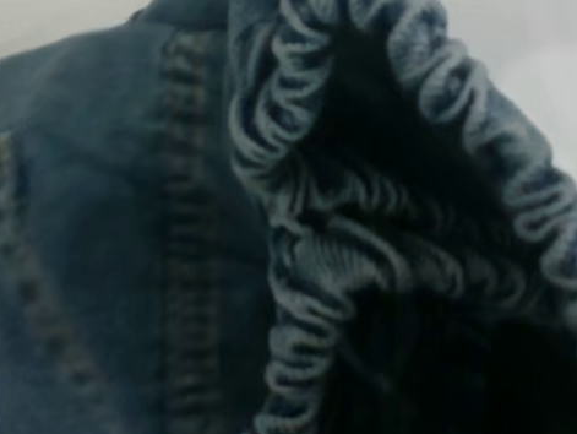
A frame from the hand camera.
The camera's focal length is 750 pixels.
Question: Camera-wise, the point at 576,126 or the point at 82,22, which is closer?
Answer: The point at 82,22, I think.

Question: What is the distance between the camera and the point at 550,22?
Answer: 377 mm.

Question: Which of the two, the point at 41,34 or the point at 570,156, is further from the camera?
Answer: Farther: the point at 570,156

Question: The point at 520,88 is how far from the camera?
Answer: Around 364 mm.

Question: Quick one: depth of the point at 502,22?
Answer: 369 mm or so.

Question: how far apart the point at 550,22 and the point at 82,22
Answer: Straight line: 226 mm.

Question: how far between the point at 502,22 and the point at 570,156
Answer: Around 73 mm, point to point.

